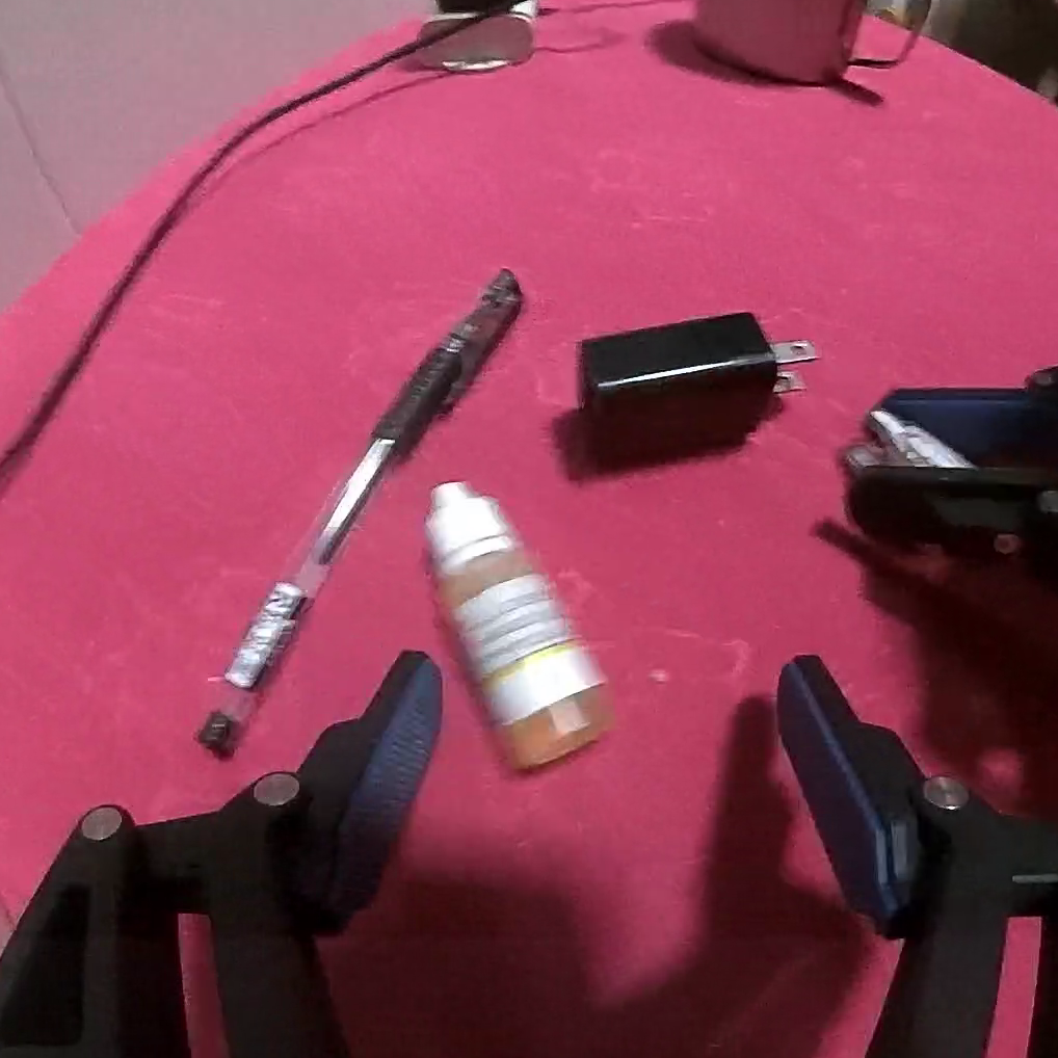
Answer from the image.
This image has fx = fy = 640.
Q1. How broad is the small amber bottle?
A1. 2.0 centimetres

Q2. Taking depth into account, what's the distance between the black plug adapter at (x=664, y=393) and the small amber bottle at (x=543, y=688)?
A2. 6.6 centimetres

